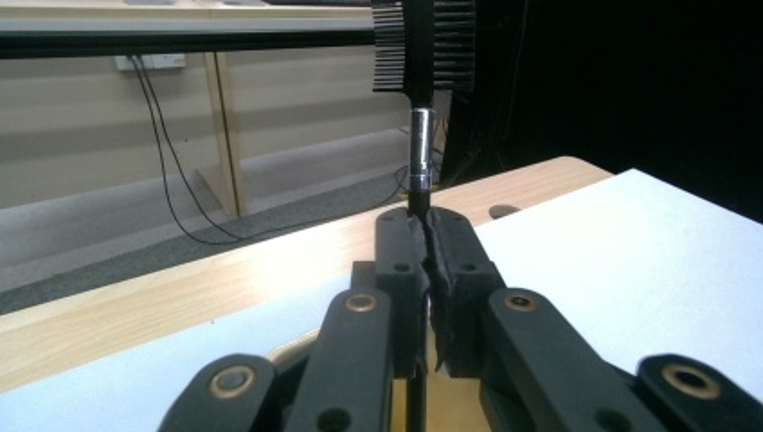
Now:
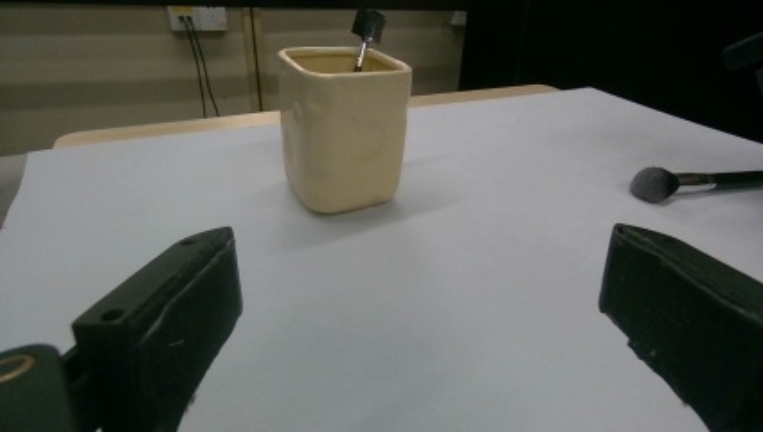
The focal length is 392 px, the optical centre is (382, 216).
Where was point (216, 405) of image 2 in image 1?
out of view
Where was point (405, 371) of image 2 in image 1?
out of view
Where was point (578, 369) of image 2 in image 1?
out of view
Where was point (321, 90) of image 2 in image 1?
out of view
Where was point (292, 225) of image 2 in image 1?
out of view
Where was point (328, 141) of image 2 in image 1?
out of view
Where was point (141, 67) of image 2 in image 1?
[80, 112]
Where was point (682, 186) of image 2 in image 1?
out of view
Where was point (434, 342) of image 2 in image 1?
out of view
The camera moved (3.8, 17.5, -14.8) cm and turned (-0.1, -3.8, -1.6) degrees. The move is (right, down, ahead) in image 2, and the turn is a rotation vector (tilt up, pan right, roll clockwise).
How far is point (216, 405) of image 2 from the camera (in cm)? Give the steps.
In image 1: out of view, so can't triangulate
Depth by eye ≈ 17.7 cm
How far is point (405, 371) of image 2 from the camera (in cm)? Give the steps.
In image 1: out of view, so can't triangulate
Depth by eye ≈ 19.9 cm
